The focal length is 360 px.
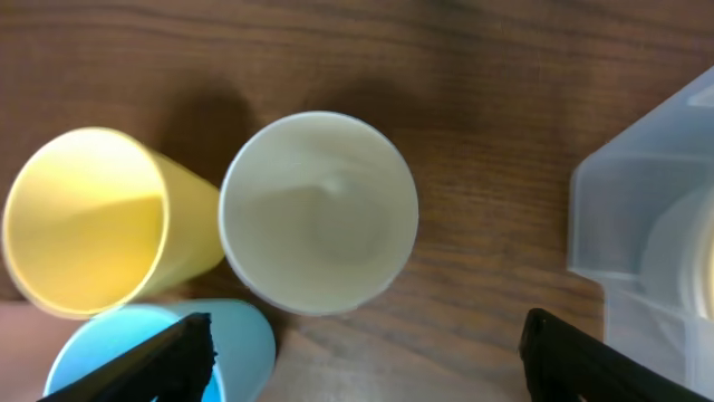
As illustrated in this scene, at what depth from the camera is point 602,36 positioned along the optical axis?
21.7 centimetres

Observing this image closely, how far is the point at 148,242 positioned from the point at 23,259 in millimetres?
67

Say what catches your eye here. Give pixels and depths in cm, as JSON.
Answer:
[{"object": "white cup", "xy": [318, 212], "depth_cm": 22.5}, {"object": "light blue cup", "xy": [243, 342], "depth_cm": 16.8}, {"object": "yellow cup", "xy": [89, 218], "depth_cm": 18.4}]

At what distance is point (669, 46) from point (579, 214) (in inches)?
4.52

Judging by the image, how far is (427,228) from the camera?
0.710ft

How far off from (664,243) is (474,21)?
0.533ft

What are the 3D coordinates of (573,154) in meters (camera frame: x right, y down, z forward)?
(0.126, -0.028, 0.212)

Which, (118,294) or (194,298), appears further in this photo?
(194,298)

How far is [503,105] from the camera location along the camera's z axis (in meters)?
0.220

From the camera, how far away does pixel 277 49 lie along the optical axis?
0.241 m

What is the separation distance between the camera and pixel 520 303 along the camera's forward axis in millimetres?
205

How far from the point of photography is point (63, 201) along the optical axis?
0.559ft

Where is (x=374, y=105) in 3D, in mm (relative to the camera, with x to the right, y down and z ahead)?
(9, -61, 229)

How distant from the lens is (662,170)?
203 millimetres

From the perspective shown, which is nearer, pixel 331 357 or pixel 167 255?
pixel 167 255

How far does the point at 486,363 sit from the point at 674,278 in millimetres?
100

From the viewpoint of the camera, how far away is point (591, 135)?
0.695ft

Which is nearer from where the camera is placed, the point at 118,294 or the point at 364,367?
the point at 118,294
